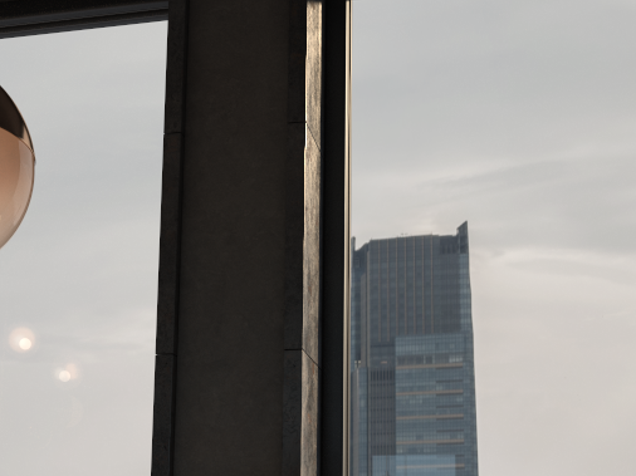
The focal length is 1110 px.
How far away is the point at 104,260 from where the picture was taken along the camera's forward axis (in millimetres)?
3227

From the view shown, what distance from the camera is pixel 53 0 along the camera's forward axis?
3489 mm

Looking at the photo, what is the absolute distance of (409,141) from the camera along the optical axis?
316 cm

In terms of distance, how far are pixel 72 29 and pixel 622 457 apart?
2.05 meters

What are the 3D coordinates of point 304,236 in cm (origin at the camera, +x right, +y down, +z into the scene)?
(-3, 0, 282)

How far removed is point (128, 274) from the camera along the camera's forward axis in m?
3.20

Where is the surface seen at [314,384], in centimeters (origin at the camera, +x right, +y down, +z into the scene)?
(-1, 38, 285)

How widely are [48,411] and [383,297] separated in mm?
1009

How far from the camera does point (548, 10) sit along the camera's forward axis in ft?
10.5

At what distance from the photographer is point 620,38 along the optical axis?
314cm

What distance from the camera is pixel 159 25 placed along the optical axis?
135 inches

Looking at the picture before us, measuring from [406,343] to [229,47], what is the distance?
92cm

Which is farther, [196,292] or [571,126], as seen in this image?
[571,126]

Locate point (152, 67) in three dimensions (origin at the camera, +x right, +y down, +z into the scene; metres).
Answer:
(-0.49, -0.50, 3.40)

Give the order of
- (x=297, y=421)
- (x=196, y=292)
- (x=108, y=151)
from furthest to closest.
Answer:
(x=108, y=151), (x=196, y=292), (x=297, y=421)

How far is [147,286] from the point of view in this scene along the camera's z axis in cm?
317

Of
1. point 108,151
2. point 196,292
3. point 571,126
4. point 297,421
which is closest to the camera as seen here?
point 297,421

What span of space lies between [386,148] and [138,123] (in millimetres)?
746

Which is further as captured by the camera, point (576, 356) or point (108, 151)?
point (108, 151)

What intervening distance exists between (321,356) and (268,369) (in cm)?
25

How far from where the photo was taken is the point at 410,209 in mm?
3098

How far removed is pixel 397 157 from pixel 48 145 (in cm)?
106

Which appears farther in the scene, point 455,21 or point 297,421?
point 455,21
